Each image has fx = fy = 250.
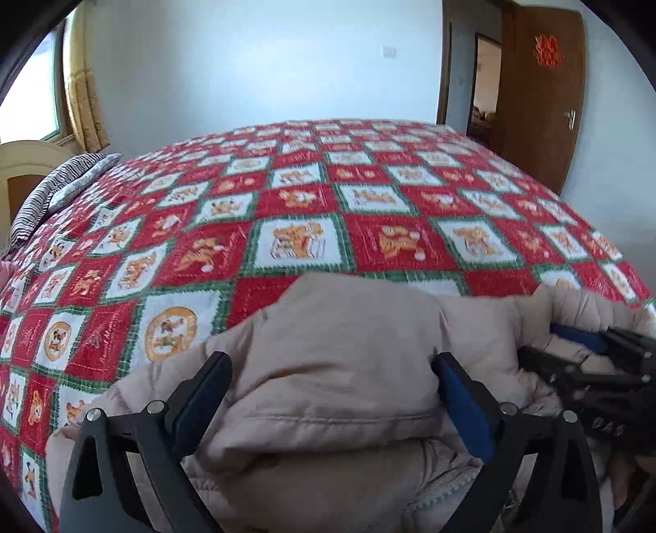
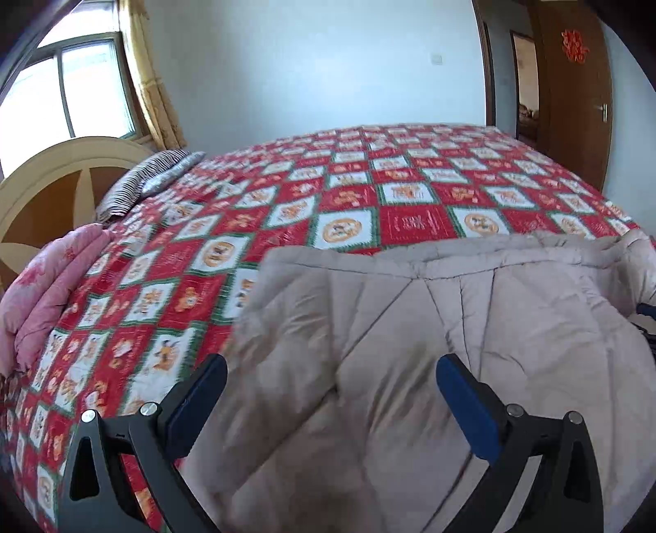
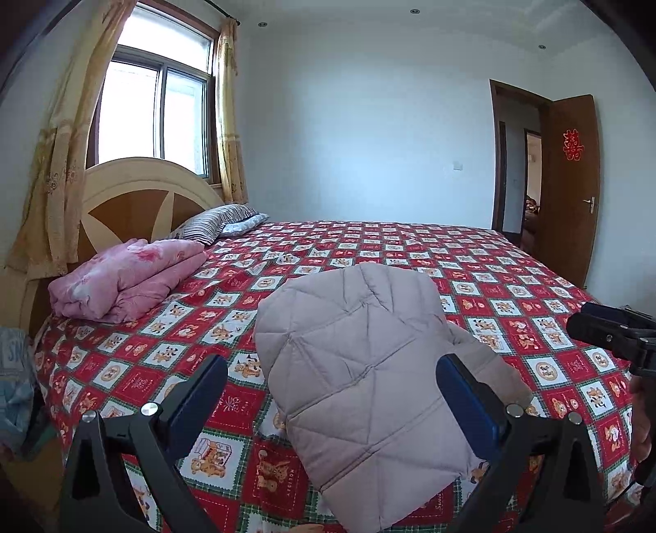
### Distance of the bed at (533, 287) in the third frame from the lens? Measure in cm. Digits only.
62.2

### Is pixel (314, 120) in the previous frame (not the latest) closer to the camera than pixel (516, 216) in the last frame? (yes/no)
Yes.

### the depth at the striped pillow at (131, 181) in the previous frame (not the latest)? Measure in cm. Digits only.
78.8

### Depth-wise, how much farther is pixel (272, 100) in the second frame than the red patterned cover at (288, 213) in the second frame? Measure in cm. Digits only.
114.6

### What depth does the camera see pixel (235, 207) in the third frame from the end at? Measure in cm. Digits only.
29.2

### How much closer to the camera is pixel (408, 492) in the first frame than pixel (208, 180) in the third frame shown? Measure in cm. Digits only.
168.6

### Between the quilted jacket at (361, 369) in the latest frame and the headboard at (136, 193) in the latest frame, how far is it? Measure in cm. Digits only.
137.5

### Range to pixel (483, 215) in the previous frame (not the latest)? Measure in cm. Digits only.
30.5

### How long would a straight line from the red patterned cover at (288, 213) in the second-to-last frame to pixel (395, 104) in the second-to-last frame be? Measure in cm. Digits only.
178.9

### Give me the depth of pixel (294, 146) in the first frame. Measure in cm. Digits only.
50.1

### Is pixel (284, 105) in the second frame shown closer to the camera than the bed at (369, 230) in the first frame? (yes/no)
No.

